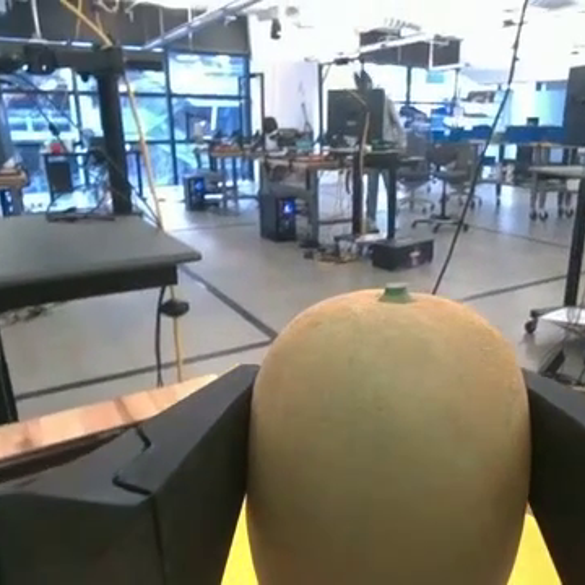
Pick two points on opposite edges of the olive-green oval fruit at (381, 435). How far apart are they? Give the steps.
True size: about 4.7 cm
Edges: (251, 435), (528, 435)
Apparent size = 528 - 251 = 277 px
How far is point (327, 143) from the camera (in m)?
4.69
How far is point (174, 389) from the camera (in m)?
0.78
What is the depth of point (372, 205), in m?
5.09
